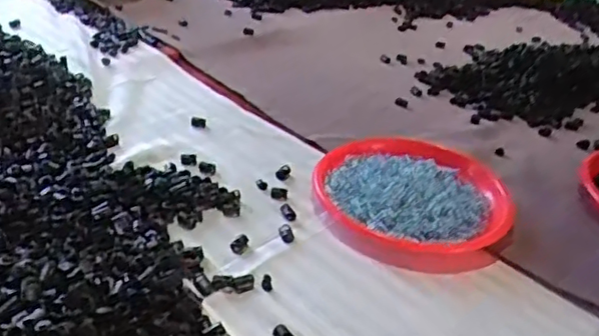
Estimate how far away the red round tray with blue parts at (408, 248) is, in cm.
72.1
